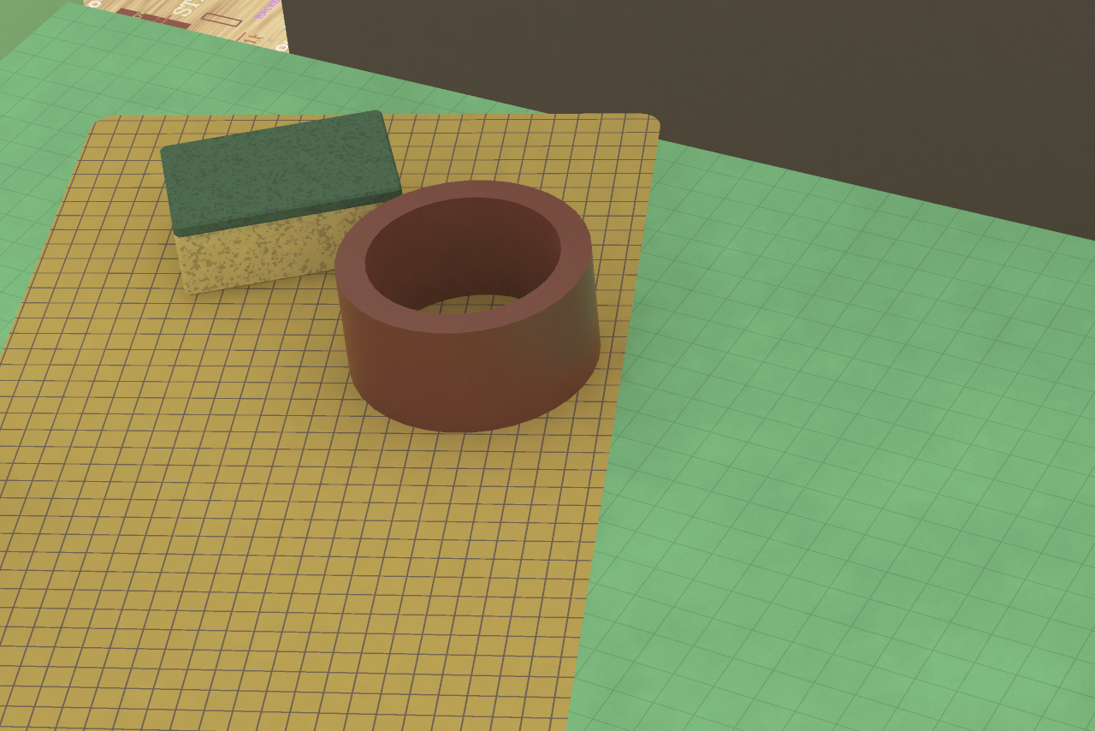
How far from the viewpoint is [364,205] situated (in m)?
1.335

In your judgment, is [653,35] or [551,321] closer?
[551,321]

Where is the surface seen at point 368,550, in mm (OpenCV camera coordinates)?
(-66, 68, 1212)

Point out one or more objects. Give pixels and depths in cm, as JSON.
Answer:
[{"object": "sponge", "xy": [275, 198], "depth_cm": 133.3}]

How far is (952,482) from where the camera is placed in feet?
3.989

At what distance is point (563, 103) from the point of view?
167.4 centimetres

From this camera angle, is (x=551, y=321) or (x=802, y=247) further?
(x=802, y=247)

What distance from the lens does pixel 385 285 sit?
51.26 inches

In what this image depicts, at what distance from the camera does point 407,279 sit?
4.308 ft

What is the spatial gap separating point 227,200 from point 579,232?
154 millimetres

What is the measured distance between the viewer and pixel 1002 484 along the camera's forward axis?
3.978 ft

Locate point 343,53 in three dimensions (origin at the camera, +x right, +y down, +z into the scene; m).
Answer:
(-0.107, -0.163, 1.729)

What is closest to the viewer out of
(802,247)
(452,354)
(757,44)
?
(452,354)

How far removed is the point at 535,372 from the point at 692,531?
0.308ft

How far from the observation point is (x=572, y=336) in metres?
1.260

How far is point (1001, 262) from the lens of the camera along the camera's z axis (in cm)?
131.9

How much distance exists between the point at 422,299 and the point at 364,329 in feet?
0.244

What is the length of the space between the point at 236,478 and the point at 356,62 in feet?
1.701
